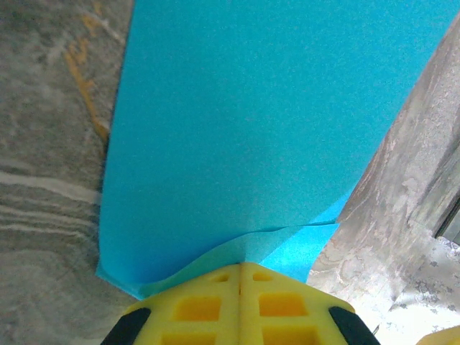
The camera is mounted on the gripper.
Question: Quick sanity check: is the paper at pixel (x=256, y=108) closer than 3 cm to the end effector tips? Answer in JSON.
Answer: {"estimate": false}

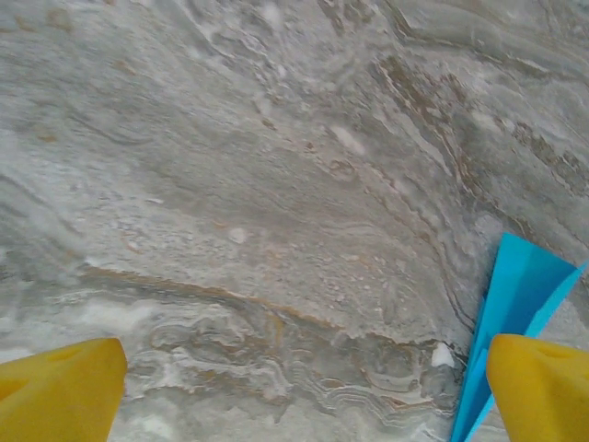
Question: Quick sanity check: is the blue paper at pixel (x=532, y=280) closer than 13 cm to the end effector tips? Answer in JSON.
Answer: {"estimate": false}

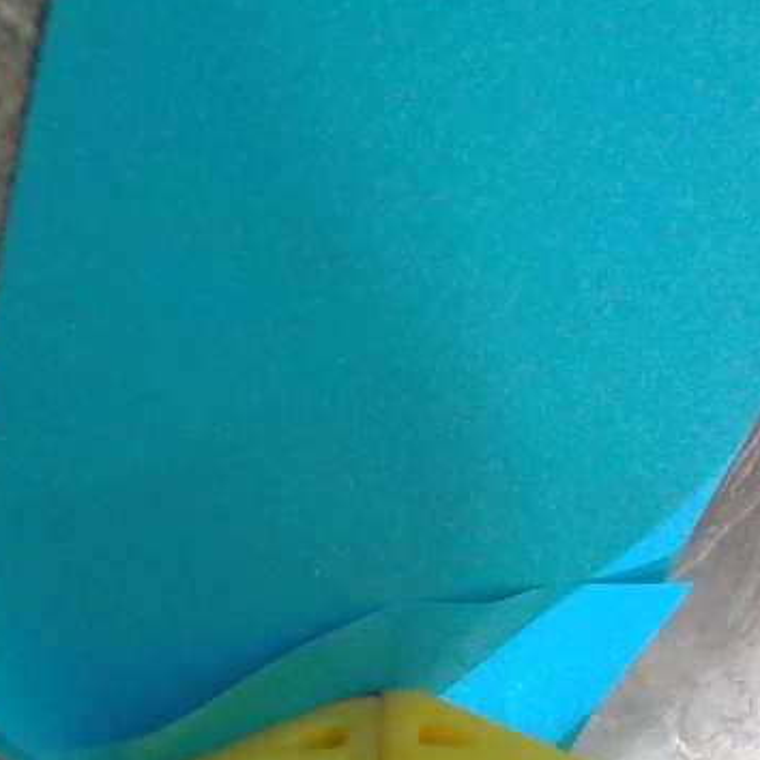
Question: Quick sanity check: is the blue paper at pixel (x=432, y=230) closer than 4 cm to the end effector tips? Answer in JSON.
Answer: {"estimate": false}

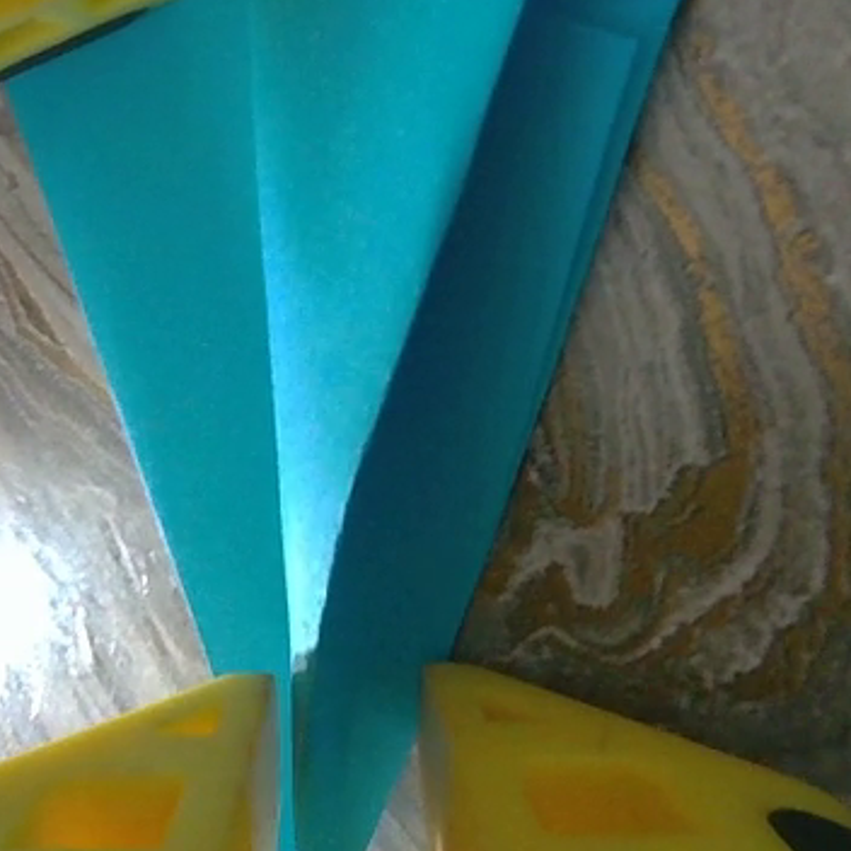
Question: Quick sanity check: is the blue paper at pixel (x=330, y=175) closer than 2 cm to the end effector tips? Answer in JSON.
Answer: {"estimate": false}

